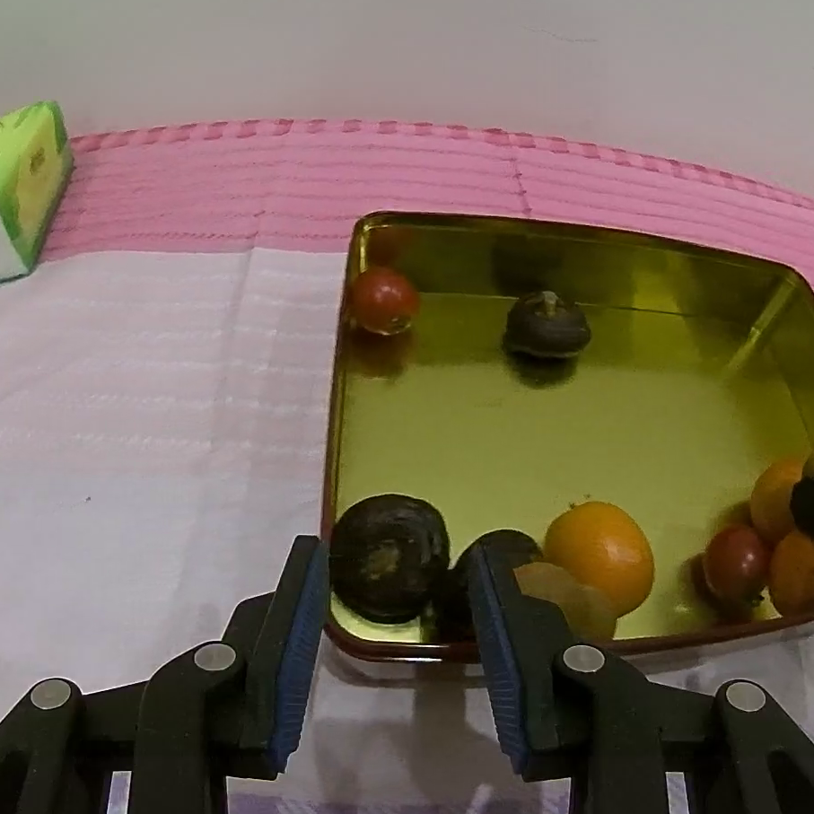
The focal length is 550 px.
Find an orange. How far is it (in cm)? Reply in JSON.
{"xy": [594, 540], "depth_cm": 16.1}
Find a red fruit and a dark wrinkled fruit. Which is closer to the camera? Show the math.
Red fruit: pixel (384, 301), depth ≈ 22.8 cm
Dark wrinkled fruit: pixel (389, 553), depth ≈ 16.2 cm
Compare the depths: 16.2 < 22.8
Closer to the camera: dark wrinkled fruit
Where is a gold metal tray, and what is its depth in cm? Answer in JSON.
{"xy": [713, 366], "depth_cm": 24.9}
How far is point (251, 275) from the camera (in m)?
0.267
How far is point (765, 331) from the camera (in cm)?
25.6
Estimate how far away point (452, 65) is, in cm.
33.3
